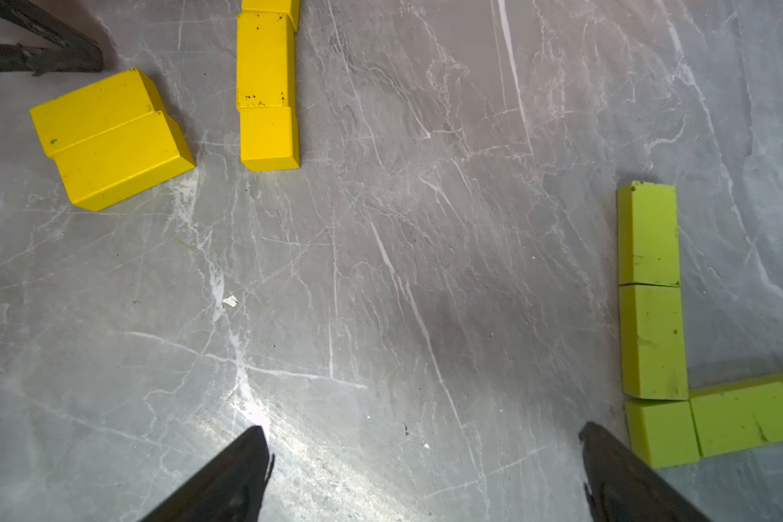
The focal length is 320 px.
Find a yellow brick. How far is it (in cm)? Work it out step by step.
Location: (264, 30)
Edges: (263, 12), (266, 106)
Size in the image = √((266 - 263)² + (106 - 12)²) = 94 px
True size ≈ 6.0 cm
Distance = focal length · true size / size in the image = 320 · 6.0 / 94 = 20.4 cm
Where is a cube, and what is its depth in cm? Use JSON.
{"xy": [660, 421], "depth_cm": 17.7}
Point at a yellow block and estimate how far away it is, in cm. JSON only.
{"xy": [280, 4], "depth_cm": 20.0}
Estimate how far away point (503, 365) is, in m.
0.191
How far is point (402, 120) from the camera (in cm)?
21.0
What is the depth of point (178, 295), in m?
0.183
